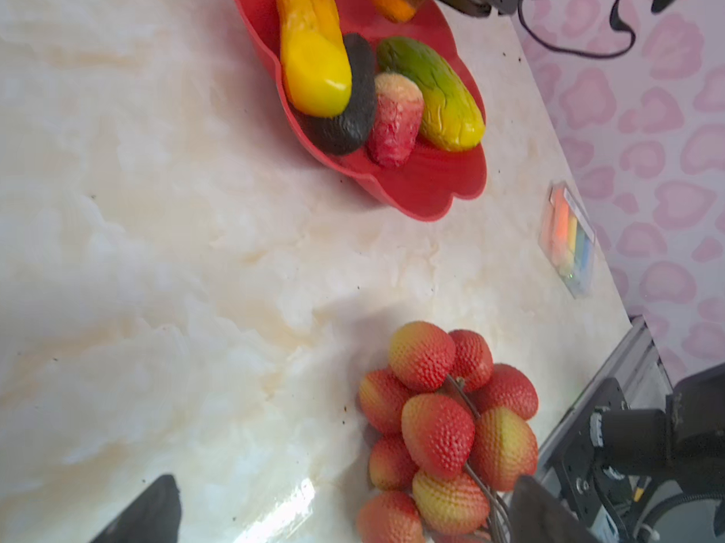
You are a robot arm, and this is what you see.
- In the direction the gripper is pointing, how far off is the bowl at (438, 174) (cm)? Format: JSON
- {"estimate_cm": 29.0}
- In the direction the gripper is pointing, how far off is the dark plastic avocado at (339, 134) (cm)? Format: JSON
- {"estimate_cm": 22.0}
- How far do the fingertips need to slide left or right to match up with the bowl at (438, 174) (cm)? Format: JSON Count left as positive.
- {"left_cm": -9.1}
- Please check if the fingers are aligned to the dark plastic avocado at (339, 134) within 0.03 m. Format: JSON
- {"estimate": false}
